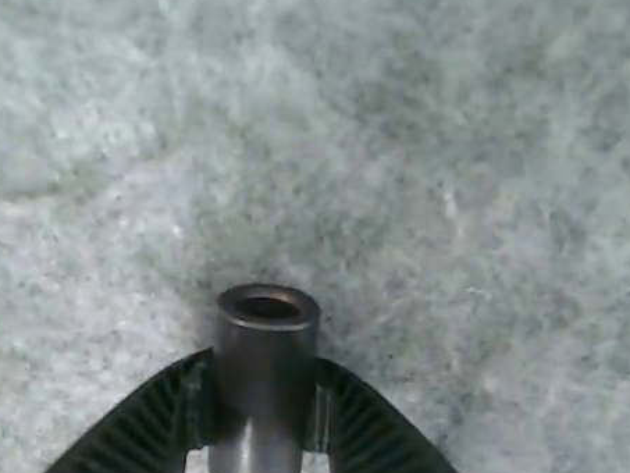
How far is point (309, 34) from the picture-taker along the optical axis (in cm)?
10.3

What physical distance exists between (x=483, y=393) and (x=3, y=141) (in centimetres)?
10.0

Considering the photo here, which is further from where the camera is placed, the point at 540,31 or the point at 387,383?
the point at 387,383

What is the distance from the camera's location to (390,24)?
0.10 meters

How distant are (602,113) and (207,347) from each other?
8.2cm

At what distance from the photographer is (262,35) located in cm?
10.4

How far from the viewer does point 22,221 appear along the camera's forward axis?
113 millimetres

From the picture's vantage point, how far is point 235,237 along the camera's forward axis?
0.374 feet

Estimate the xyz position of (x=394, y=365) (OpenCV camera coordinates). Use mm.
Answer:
(15, 25, 121)

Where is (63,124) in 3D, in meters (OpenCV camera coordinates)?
(-0.043, -0.019, 0.108)

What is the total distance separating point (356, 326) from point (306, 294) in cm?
1.2

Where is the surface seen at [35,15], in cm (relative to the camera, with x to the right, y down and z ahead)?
(-4.5, -3.5, 10.3)

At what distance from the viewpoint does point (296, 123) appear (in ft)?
0.35

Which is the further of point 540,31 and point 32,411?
point 32,411

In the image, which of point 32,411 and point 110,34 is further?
point 32,411

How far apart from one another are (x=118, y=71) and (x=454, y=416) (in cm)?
9.0

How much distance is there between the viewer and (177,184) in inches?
4.37

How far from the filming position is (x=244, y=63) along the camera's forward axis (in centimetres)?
10.5

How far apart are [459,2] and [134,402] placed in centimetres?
8.3

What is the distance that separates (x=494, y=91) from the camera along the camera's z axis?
10.5 cm

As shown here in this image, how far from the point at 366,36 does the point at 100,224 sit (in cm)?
5.7
